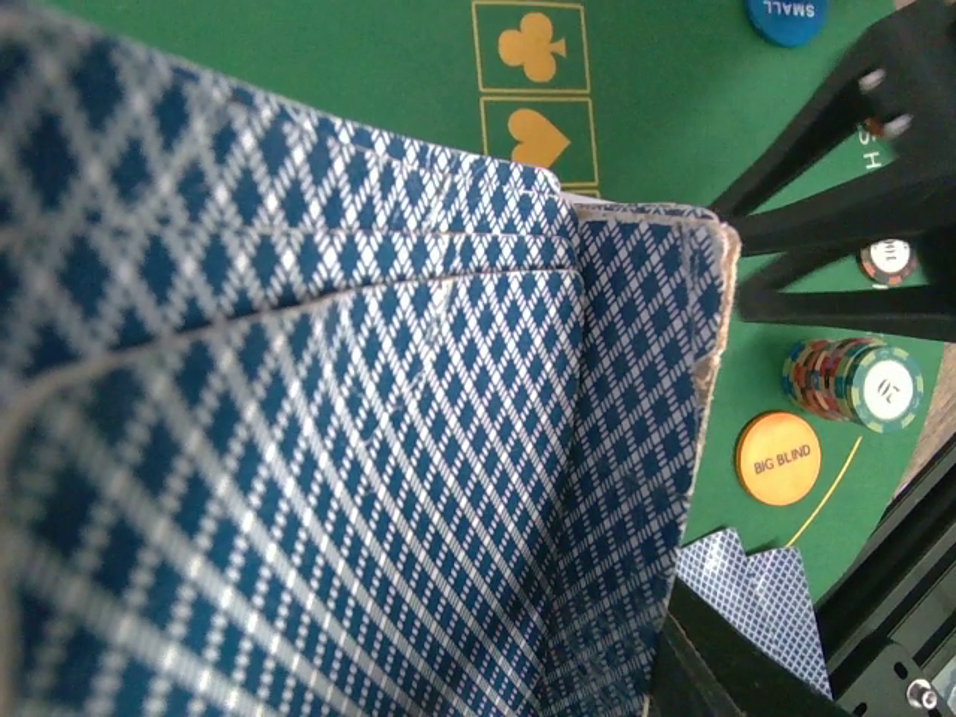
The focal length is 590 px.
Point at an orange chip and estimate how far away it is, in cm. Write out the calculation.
Location: (778, 447)
Edges: (778, 413), (778, 505)
Size in the image = 505 - 413 = 92 px
Physical size ≈ 4.8 cm
Depth = focal length * physical size / size in the image = 590 * 4.8 / 92 = 30.8 cm
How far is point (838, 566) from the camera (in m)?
0.31
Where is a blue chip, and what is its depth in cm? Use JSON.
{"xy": [792, 26], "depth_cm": 30.5}
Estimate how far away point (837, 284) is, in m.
0.32
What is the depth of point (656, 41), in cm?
29.3
